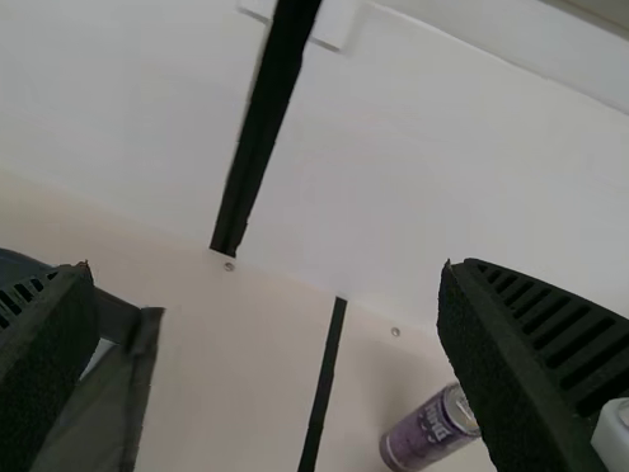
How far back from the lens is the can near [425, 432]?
It's 52.5 cm away.

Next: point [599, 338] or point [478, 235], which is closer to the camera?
Point [599, 338].

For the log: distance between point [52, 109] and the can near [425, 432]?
Best guess: 56.4 cm.

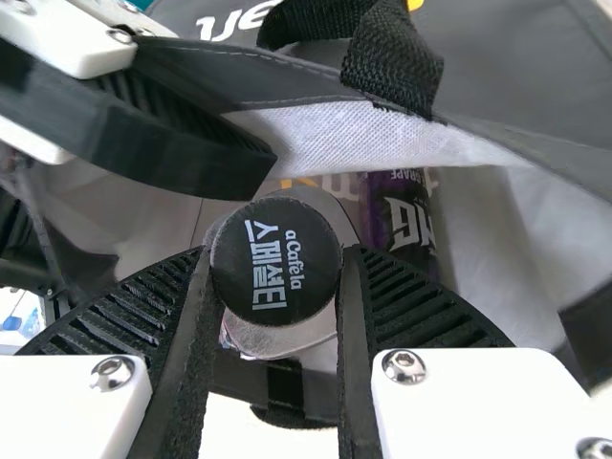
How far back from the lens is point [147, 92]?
It's 12.1 cm away.

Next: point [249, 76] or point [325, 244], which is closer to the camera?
Point [325, 244].

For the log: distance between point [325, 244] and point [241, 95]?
Best guess: 7.0 cm.

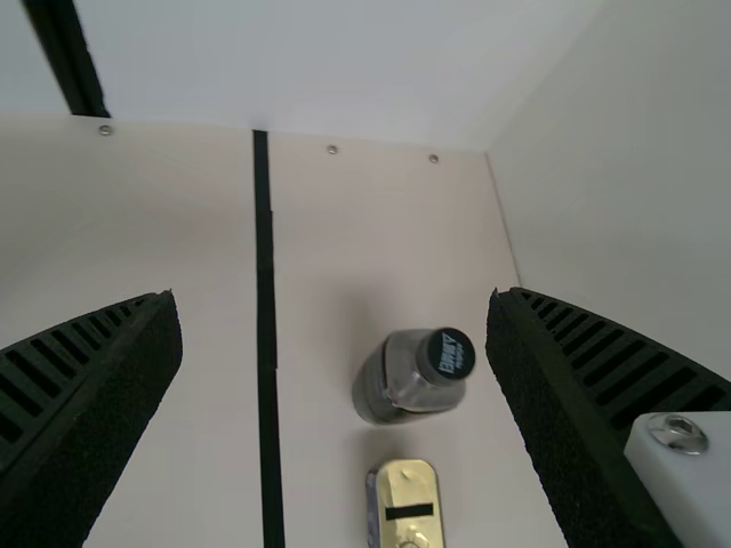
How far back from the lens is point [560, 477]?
It's 7.4 cm away.

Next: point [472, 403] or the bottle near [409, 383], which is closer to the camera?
The bottle near [409, 383].

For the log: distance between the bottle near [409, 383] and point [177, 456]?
Best guess: 21.6 cm.

